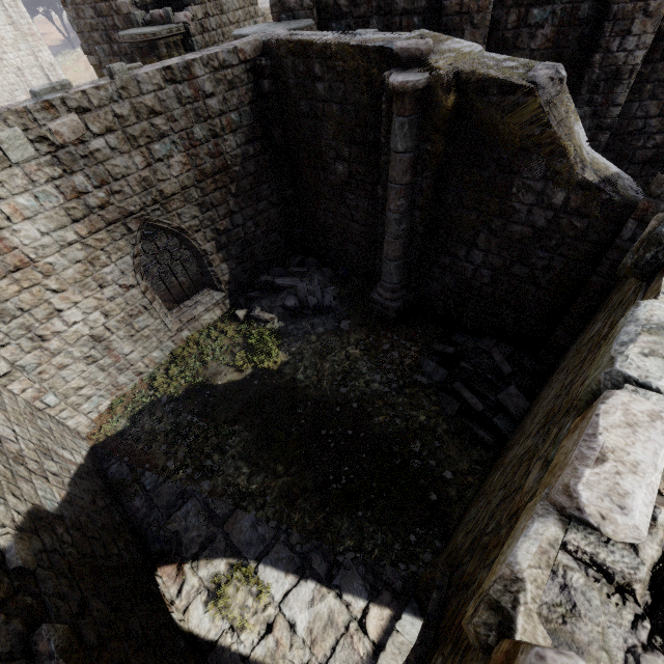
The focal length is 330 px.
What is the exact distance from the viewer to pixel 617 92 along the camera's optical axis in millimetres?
9898

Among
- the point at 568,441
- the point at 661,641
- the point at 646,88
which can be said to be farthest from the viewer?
the point at 646,88

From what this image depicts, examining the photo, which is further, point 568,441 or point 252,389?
point 252,389

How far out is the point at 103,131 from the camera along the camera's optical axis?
264 inches

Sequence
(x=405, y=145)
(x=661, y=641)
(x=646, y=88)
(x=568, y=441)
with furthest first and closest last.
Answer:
(x=646, y=88) > (x=405, y=145) > (x=568, y=441) > (x=661, y=641)

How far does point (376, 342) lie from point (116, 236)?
7.17 metres

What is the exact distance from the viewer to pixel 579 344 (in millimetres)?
5254

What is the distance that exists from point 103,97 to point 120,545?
8.66 meters

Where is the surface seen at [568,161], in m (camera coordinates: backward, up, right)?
(-5.62, 2.89, 4.00)

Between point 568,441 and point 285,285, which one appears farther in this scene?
point 285,285

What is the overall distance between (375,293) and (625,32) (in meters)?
9.61

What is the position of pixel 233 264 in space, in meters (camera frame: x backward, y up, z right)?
(-10.75, 2.20, -3.17)

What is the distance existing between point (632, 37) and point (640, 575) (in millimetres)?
13784

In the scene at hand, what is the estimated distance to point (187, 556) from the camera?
6.95 metres

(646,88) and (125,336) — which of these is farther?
(646,88)

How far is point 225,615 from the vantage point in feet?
20.4

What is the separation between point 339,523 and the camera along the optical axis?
23.2ft

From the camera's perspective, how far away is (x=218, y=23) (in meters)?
14.3

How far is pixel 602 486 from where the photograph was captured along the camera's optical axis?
1.23 metres

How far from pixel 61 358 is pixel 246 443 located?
4.95 metres

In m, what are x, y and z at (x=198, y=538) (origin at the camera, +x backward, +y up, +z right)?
(-7.15, -4.46, -2.87)

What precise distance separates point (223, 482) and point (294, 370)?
334cm

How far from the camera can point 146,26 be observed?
1341 cm
